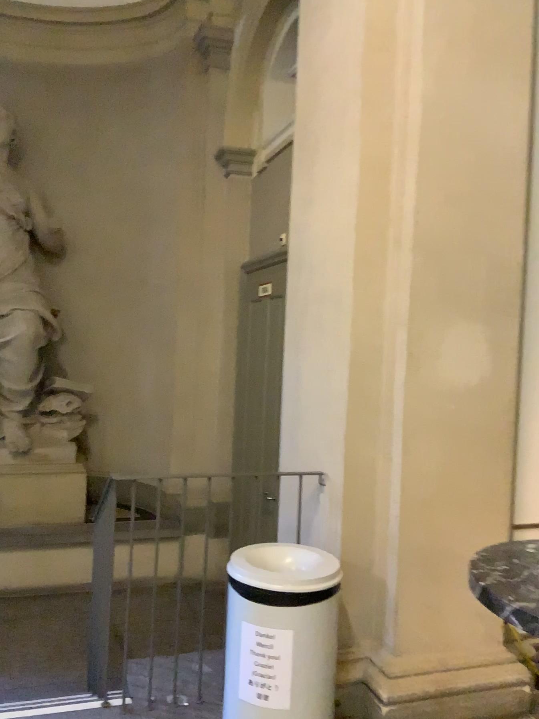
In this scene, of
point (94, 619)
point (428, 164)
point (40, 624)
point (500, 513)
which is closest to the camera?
point (428, 164)

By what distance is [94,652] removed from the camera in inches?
130

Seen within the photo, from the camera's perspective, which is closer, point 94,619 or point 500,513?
point 500,513

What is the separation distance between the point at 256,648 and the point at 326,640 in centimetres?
27

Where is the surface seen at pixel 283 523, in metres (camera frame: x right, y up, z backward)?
(0.07, -0.84, -3.32)

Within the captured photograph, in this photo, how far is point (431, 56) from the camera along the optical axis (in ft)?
8.76

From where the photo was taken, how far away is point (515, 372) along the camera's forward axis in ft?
9.59

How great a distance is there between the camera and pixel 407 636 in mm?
2731

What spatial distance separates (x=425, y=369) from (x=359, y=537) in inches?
31.9

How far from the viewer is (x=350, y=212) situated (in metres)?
2.85

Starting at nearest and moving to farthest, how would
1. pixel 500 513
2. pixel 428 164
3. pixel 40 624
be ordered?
1. pixel 428 164
2. pixel 500 513
3. pixel 40 624

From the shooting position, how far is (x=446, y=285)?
8.98ft

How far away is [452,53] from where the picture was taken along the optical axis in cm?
271

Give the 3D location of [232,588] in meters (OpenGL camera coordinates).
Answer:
(-0.14, -0.89, -2.48)

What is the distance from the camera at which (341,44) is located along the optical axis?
3.01 metres

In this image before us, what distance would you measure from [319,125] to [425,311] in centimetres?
116

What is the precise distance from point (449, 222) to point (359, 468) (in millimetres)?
1139

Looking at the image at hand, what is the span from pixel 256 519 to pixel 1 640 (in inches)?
74.1

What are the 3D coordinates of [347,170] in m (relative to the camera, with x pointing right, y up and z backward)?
(0.35, 0.85, -2.89)

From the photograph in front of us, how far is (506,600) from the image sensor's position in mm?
1238

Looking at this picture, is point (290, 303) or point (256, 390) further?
point (256, 390)

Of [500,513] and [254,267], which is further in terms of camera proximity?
[254,267]

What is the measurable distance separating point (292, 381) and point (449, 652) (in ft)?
4.78
